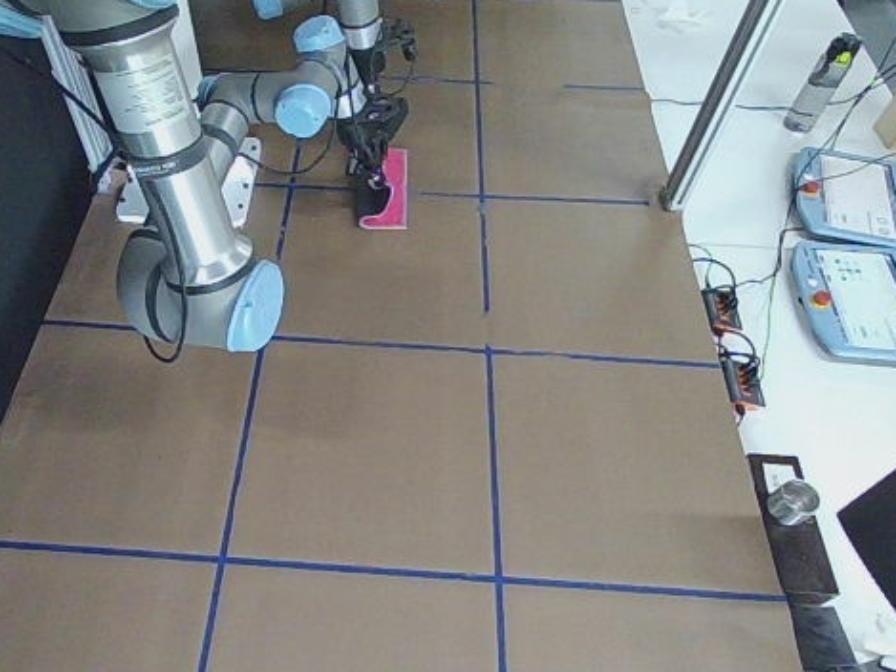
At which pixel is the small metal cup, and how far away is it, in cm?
(788, 503), 108.3 cm
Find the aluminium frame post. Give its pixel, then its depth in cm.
(740, 84), 118.5 cm
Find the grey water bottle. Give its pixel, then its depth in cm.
(832, 67), 165.6 cm
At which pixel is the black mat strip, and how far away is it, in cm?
(807, 571), 105.2 cm
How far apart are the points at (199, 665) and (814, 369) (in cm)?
122.3
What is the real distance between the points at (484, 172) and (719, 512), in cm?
82.0
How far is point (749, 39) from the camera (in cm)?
113.4
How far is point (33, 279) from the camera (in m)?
1.429
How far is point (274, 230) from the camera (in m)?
1.404
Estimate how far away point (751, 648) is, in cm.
95.3
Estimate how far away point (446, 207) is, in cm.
144.9
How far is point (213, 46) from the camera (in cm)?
178.1
